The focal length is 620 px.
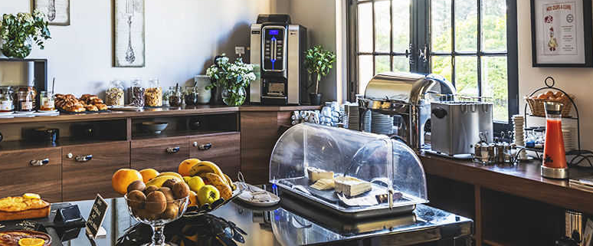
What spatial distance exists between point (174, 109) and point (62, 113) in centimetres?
77

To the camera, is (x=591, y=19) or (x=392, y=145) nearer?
(x=392, y=145)

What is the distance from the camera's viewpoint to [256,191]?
221 cm

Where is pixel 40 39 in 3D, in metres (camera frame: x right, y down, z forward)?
(-1.82, -0.60, 4.32)

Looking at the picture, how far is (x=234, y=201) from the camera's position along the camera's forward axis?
7.02ft

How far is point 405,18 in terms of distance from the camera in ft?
14.5

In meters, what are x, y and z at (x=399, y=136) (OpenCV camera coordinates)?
(0.62, 0.08, 3.75)

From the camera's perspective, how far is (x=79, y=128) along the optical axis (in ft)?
14.7

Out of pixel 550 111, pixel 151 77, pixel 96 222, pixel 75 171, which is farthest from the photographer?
pixel 151 77

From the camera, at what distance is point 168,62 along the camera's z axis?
4910mm

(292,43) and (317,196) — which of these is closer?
(317,196)

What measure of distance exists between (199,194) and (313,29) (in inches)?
140

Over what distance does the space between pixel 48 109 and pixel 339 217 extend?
2825mm

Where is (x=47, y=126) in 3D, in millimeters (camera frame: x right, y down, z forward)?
(-1798, 27, 4385)

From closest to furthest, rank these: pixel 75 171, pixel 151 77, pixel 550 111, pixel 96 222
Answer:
pixel 96 222, pixel 550 111, pixel 75 171, pixel 151 77

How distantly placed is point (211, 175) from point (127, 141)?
7.86ft

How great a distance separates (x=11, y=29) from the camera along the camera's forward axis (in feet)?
13.1

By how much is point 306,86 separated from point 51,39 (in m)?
2.05

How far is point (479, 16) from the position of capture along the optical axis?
379 centimetres

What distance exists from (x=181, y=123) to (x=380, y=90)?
6.13ft

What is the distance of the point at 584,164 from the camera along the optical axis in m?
3.10

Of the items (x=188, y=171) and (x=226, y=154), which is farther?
(x=226, y=154)

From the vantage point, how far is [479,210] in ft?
10.4
